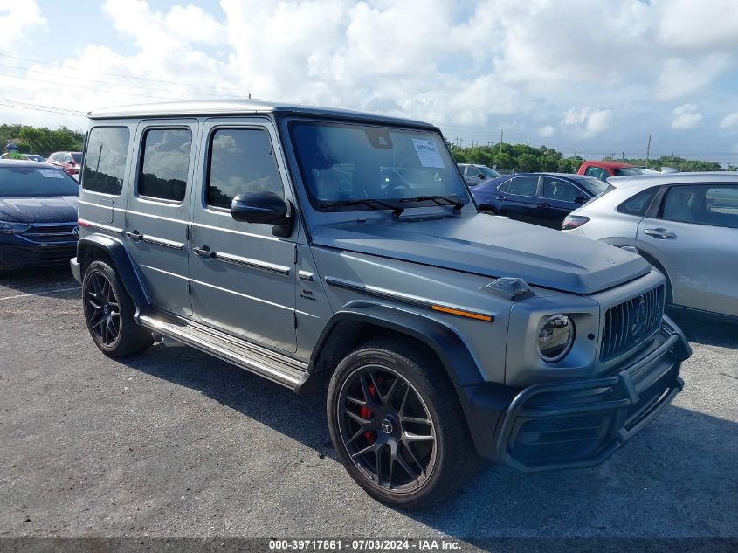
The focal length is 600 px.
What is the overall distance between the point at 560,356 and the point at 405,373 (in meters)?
0.71

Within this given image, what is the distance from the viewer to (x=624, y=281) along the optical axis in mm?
3082

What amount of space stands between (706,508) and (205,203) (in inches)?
135

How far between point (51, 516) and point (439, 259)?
2.35 metres

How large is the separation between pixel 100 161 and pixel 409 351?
3.63 metres

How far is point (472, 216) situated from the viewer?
13.7 ft

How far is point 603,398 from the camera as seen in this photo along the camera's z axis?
265 cm

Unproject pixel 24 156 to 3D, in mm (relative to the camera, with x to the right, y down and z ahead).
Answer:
(-16513, -5727, 28578)

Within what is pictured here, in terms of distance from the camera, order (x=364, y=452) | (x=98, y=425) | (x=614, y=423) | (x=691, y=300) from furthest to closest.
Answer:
1. (x=691, y=300)
2. (x=98, y=425)
3. (x=364, y=452)
4. (x=614, y=423)

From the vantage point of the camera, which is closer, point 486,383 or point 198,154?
point 486,383

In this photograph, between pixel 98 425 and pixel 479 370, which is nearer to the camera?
pixel 479 370

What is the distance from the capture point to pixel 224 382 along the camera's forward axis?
187 inches

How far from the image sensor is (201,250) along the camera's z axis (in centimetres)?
404

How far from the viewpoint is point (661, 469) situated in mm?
3479

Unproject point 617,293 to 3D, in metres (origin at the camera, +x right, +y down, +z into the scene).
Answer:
(1.20, 0.08, 2.90)

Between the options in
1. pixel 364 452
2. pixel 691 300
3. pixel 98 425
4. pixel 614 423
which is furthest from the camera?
pixel 691 300

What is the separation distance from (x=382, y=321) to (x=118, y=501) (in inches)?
66.9

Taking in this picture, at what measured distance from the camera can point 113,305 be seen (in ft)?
16.4

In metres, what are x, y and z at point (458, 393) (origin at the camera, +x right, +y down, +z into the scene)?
(0.41, 0.53, 2.71)

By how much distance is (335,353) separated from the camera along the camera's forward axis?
10.8ft

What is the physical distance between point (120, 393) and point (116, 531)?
1.78m

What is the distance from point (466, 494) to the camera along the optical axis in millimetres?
3242
